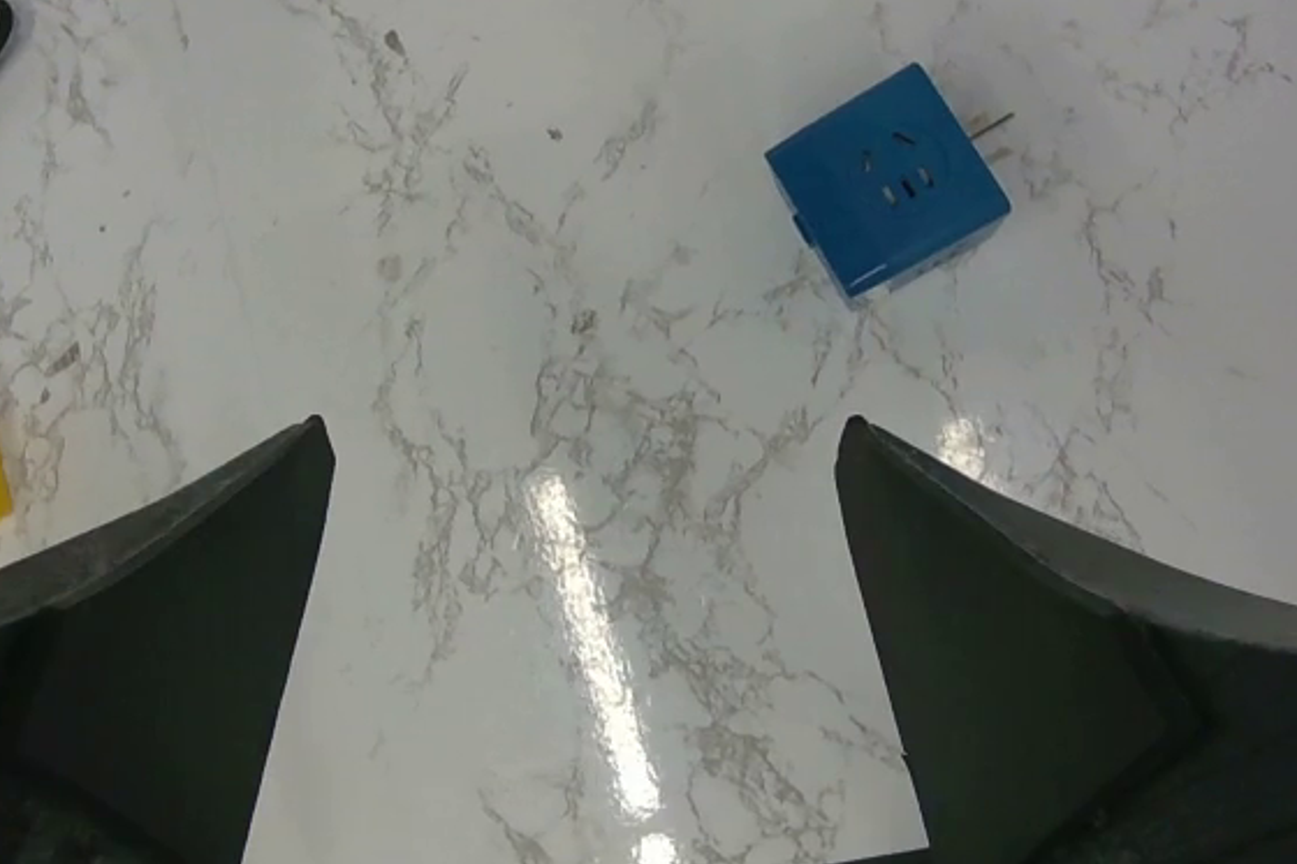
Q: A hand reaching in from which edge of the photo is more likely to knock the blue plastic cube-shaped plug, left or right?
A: right
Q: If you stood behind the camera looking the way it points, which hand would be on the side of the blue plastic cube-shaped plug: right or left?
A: right
